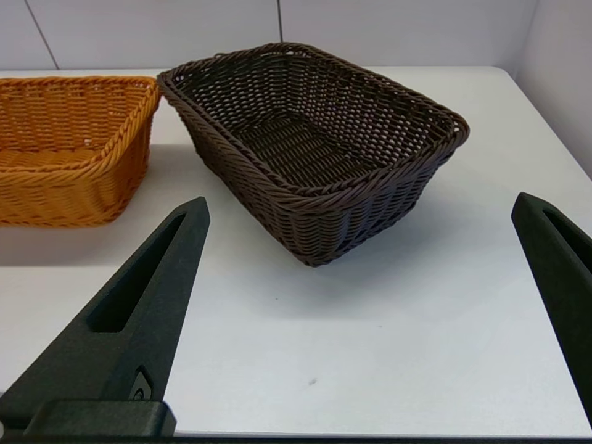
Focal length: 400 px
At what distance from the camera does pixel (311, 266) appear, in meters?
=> That's 0.33 meters.
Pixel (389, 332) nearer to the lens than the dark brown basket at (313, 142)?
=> yes
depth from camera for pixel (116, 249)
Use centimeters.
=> It's 37 centimeters away.
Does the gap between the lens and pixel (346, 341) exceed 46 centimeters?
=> no
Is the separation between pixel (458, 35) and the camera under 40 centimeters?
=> no
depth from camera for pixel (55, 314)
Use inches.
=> Approximately 13 inches.
